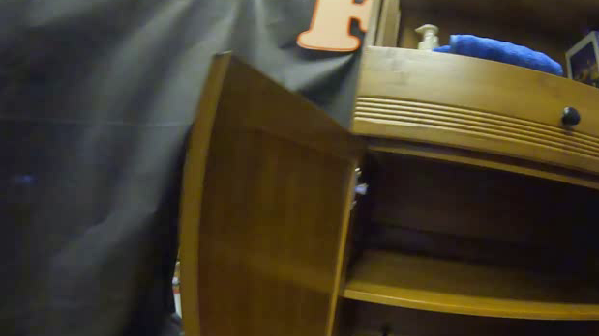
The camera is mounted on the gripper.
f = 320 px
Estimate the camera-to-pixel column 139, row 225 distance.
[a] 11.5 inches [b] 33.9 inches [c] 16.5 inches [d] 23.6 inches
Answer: d
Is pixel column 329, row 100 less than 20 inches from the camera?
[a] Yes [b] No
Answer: b
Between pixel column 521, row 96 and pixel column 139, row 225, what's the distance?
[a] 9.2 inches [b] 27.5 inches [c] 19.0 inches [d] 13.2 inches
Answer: b
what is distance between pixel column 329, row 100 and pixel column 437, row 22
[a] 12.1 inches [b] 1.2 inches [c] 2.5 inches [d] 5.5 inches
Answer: a
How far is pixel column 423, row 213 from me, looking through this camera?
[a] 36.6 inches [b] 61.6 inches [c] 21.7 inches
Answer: c
